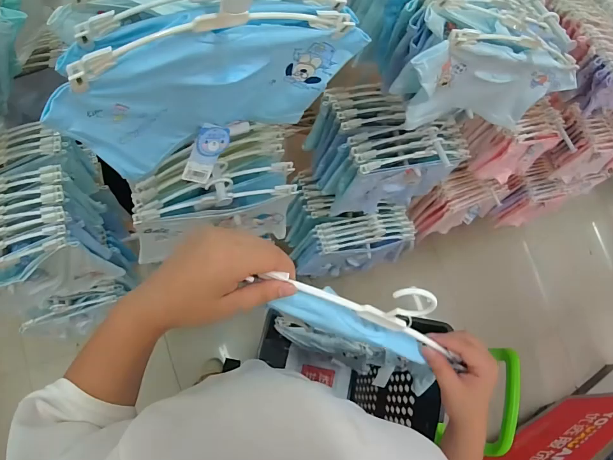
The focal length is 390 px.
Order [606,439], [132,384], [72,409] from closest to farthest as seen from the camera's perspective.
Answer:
[72,409]
[132,384]
[606,439]

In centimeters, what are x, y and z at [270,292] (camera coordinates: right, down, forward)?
(-2.8, 4.8, 29.9)

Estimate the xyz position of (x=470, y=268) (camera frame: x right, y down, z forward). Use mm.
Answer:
(779, 172, 1749)

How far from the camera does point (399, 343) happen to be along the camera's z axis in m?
0.37

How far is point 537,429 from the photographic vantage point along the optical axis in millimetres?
1328

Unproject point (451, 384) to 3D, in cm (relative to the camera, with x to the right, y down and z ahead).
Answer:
(14.9, 15.4, 35.7)

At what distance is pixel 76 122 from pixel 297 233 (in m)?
0.83

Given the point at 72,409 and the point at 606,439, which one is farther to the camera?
the point at 606,439

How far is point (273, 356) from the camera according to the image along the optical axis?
54.20 inches

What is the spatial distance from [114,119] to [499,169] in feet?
3.13

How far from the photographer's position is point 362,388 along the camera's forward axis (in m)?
1.26

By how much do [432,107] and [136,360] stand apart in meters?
0.49

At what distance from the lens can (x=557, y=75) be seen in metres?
0.51

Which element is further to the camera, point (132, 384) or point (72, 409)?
point (132, 384)

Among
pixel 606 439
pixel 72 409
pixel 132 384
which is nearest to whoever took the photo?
pixel 72 409

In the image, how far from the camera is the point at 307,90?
42.4 cm

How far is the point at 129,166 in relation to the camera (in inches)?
14.83

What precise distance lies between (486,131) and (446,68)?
55.5 cm

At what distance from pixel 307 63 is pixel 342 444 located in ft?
1.20

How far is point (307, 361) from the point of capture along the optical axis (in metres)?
1.39

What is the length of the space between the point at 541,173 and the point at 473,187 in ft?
1.12

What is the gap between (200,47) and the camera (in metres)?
0.31
